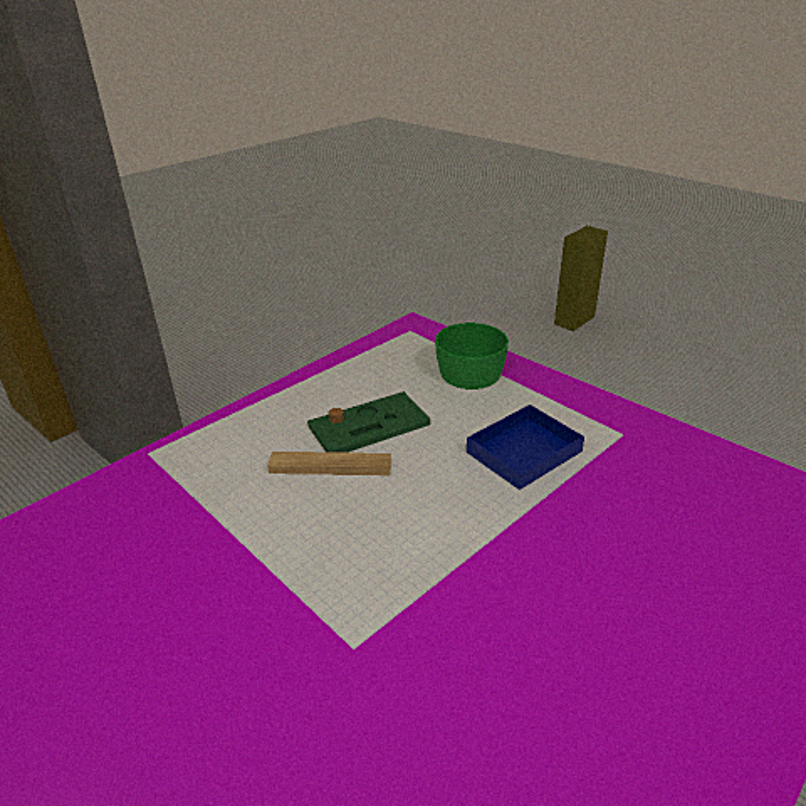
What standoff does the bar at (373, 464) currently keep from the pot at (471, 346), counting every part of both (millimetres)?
Approx. 204 millimetres
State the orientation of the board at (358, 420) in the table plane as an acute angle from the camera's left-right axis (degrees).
Approx. 28 degrees
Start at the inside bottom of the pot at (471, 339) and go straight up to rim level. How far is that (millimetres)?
Approx. 58 millimetres
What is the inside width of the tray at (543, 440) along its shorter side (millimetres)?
Approx. 99 millimetres
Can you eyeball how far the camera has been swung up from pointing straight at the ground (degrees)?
Approx. 56 degrees
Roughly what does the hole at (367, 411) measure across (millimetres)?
Approx. 32 millimetres
